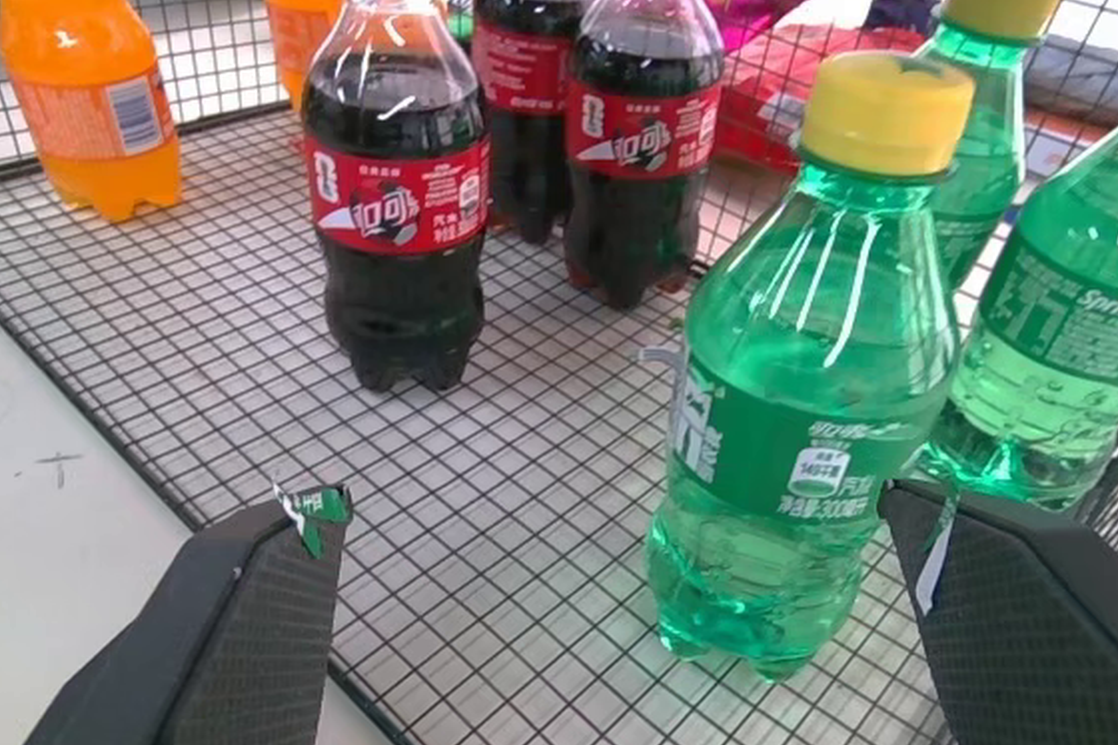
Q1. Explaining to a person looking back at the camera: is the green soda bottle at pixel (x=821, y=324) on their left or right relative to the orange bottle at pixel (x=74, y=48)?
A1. left

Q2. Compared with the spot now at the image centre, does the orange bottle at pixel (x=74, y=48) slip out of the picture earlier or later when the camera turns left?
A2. later

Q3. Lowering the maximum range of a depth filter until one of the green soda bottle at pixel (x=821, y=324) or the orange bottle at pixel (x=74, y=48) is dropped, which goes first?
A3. the orange bottle

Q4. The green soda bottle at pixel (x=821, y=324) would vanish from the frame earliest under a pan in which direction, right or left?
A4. left

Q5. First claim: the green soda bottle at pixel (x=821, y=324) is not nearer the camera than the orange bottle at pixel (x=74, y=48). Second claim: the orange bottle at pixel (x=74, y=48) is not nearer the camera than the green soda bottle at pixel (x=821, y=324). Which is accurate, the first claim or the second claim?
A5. the second claim

